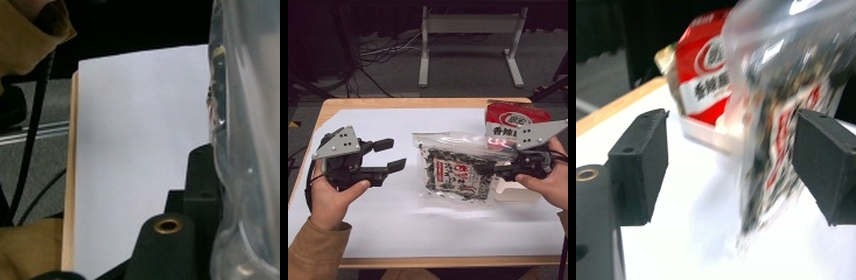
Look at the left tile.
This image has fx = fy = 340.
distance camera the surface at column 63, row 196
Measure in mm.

1248 millimeters

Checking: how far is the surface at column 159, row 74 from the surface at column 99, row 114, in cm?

12 centimeters

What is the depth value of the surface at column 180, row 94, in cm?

49 centimeters

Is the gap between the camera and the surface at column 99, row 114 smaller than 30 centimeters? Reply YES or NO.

NO

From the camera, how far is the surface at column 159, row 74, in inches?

21 inches

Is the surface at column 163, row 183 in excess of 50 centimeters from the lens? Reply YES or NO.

NO

